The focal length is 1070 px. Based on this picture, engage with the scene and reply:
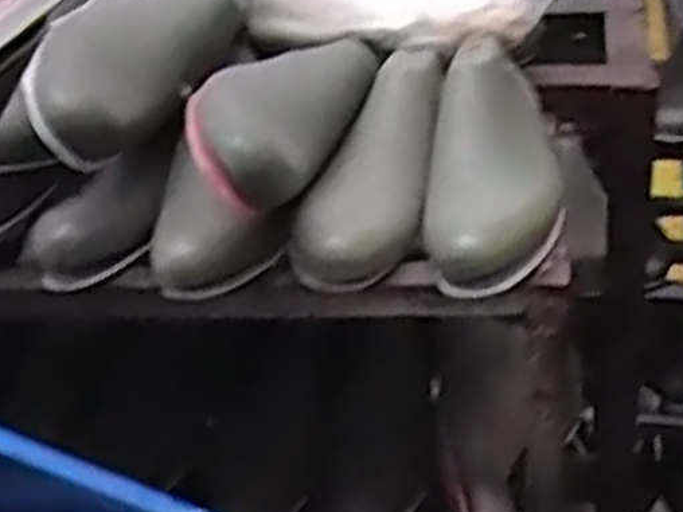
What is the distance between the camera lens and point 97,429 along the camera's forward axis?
0.944 m

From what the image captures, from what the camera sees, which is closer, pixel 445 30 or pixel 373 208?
pixel 373 208

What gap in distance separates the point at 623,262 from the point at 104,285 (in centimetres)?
50.6

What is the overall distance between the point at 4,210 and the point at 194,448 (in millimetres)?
308

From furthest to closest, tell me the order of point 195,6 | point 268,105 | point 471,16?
1. point 471,16
2. point 195,6
3. point 268,105

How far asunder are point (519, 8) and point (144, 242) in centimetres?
35.8

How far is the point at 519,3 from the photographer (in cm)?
85.6

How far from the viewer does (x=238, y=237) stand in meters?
0.705

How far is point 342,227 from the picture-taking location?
687 mm

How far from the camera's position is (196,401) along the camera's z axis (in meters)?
0.936

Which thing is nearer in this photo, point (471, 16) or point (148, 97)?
point (148, 97)

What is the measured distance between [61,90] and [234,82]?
0.368 ft

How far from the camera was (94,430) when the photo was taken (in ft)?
3.101

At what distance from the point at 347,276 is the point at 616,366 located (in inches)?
37.07

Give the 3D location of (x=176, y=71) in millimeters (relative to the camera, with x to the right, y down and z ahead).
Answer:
(-114, -127, 741)

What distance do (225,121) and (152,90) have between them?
0.079 m

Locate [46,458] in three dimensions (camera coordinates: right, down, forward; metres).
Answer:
(-0.206, 0.141, 0.755)

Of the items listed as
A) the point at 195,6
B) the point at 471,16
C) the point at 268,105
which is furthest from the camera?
the point at 471,16

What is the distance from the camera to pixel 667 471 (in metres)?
1.711

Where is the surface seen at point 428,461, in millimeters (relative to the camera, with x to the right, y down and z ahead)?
(75, 177, 920)

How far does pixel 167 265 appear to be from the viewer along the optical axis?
0.708m

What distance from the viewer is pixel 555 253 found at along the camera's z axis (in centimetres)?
70.6

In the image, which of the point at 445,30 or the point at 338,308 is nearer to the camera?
the point at 338,308
